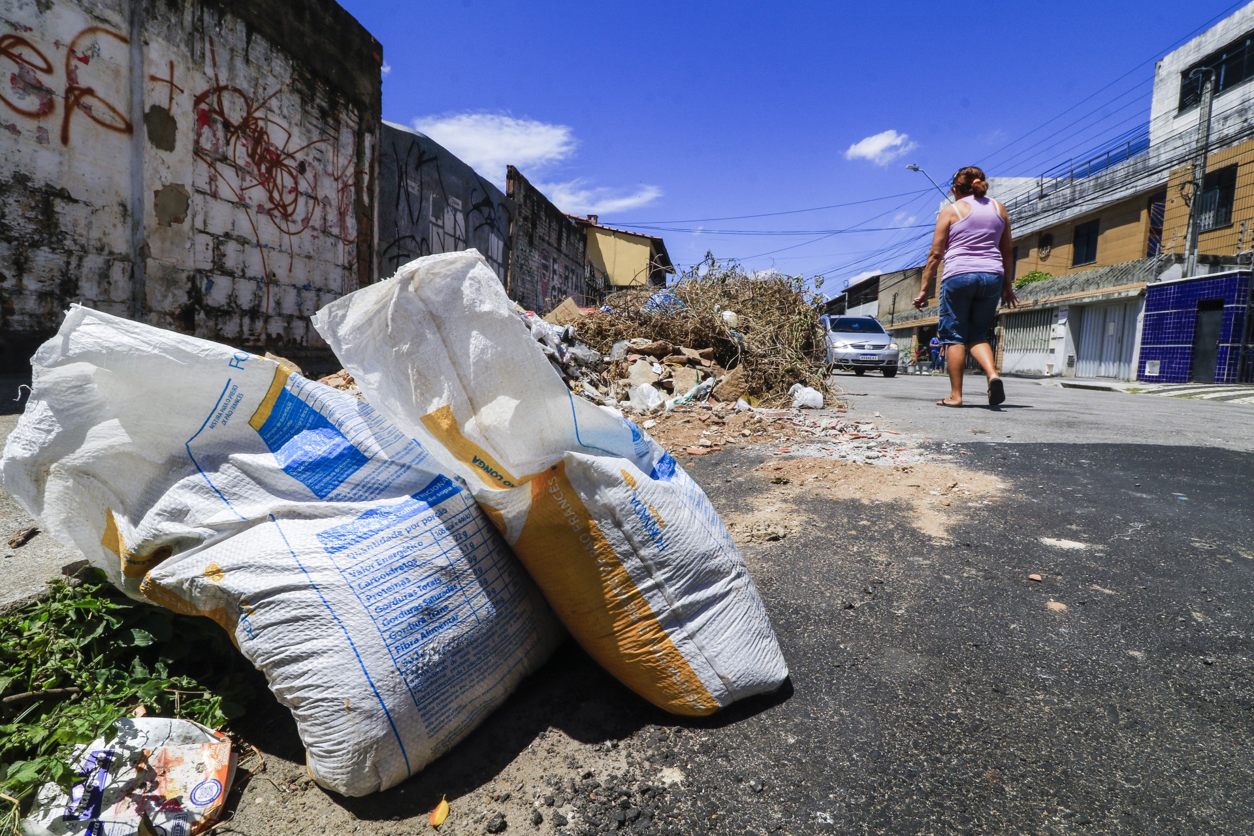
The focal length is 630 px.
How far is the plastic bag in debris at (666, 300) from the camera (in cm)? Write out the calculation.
Endpoints: (645, 303), (686, 305)
Real size ≈ 38.3 cm
Apparent size = √((686 − 645)² + (305 − 303)²) = 41 px
Depth = focal length × real size / apparent size = 630 × 38.3 / 41 = 588.5 cm
